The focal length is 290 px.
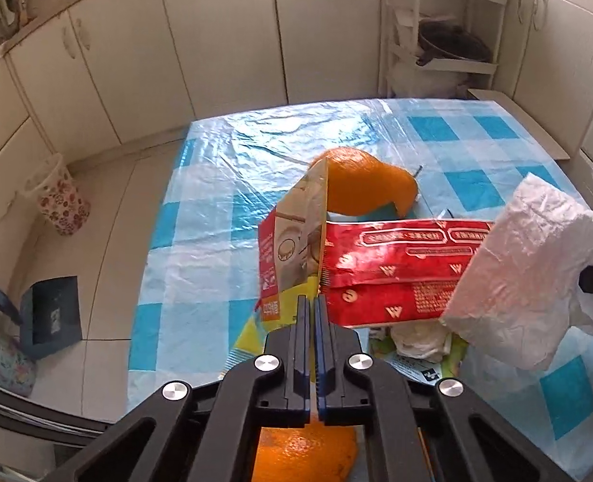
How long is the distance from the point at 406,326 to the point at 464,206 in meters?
0.171

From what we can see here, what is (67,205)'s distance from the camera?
2.693ft

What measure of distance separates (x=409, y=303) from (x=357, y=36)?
1046mm

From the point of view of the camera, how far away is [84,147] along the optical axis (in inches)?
40.39

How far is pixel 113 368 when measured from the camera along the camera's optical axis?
1.960 ft

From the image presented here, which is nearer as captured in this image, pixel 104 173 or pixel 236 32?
pixel 236 32

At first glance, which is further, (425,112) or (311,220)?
(425,112)

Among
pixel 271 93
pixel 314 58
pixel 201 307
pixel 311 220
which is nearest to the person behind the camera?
pixel 311 220

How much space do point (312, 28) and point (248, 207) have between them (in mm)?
886

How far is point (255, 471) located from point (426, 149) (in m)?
0.343

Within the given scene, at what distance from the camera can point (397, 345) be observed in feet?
0.468

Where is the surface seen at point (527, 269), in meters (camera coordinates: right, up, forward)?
(0.126, -0.017, 0.124)

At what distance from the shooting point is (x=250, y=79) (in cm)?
95.6

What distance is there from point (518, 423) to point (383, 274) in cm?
15.5

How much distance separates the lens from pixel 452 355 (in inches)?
5.52

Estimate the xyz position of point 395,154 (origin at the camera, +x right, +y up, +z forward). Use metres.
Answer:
(0.110, 0.097, 0.306)

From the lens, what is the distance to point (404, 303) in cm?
14.6

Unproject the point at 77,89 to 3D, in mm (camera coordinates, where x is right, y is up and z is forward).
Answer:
(-882, 588, 807)

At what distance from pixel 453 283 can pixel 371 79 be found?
1087mm

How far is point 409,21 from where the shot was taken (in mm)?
672

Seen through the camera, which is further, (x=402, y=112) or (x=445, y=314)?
(x=402, y=112)

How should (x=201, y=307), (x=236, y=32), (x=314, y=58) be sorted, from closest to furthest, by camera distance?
(x=201, y=307), (x=236, y=32), (x=314, y=58)

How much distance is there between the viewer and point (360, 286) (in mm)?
153
